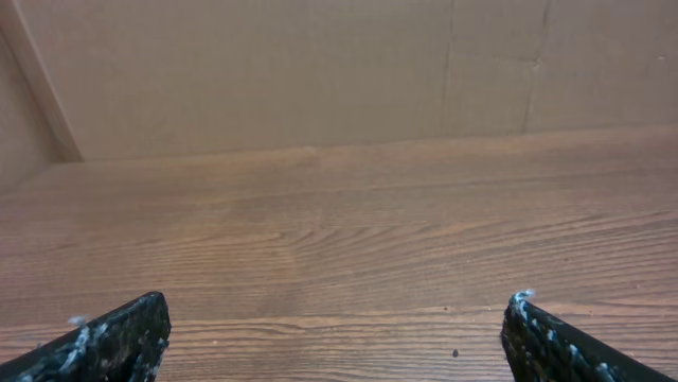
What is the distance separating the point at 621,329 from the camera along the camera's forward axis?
0.27m

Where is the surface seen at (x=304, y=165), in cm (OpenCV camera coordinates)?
(-5.7, -4.3, 55.8)

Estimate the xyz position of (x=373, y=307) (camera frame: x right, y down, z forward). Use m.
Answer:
(0.029, 0.101, 0.302)

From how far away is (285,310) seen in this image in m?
0.31

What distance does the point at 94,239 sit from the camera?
1.383 ft

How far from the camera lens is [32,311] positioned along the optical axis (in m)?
0.33

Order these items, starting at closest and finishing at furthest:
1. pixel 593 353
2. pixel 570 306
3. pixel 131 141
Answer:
pixel 593 353 → pixel 570 306 → pixel 131 141

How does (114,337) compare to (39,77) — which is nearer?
(114,337)

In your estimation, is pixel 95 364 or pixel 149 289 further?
pixel 149 289

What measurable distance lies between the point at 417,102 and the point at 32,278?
0.57m

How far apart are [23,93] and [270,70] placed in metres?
0.43

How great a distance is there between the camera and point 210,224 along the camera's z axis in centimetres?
43.2

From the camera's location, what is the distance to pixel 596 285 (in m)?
0.30

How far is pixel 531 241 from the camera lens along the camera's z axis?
0.36 m

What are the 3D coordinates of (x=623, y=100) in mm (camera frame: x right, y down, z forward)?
(480, -155, 577)

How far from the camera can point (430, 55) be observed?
0.55m

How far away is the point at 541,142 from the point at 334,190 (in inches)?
14.25

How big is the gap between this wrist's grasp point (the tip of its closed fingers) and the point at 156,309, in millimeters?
48

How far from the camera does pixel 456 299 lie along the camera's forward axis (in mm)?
302

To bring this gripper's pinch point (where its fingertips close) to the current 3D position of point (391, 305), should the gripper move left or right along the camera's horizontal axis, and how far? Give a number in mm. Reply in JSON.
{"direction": "right", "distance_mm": 46}

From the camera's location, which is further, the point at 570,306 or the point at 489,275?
the point at 489,275

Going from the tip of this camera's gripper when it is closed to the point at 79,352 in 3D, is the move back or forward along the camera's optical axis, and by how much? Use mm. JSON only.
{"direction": "back", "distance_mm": 31}

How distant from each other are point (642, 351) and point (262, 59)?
0.57 metres

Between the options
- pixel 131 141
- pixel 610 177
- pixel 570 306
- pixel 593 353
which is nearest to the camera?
pixel 593 353

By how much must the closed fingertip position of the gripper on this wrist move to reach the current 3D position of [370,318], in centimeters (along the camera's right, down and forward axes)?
(2.7, 7.4, 19.7)

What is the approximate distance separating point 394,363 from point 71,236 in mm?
426

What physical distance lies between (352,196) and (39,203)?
473 mm
